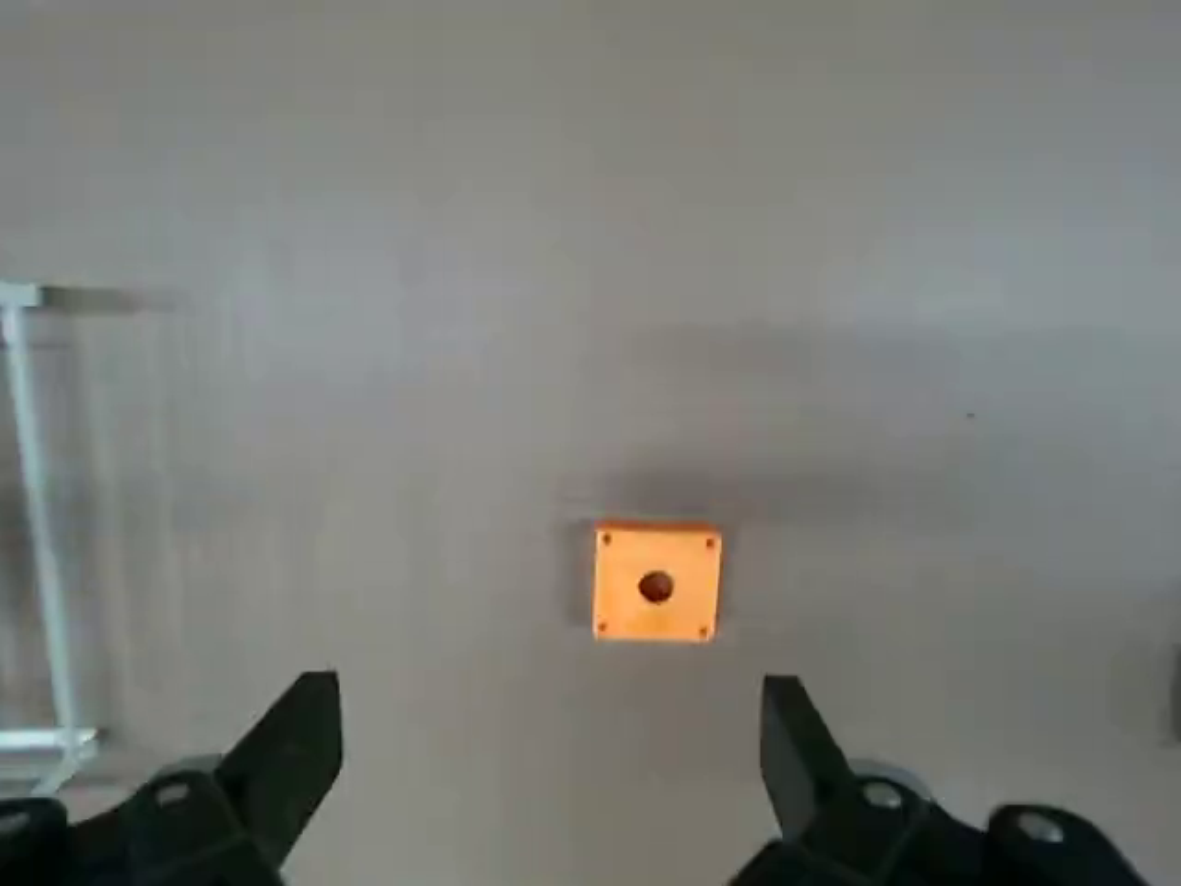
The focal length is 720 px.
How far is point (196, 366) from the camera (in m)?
0.45
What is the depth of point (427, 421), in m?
0.46
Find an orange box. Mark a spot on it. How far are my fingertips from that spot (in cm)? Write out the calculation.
Where the fingertips would meet: pixel (555, 685), depth ~ 15.6 cm
Orange box: pixel (657, 573), depth ~ 45.7 cm
Forward = object depth - fingertip depth = 45.7 - 15.6 = 30.1 cm
Right of the fingertips ~ 4.9 cm
Down from the fingertips ~ 2.6 cm
Distance = sqrt(forward**2 + right**2 + down**2) = sqrt(30.1**2 + 4.9**2 + 2.6**2) = 30.6 cm
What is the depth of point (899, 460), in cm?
47.3
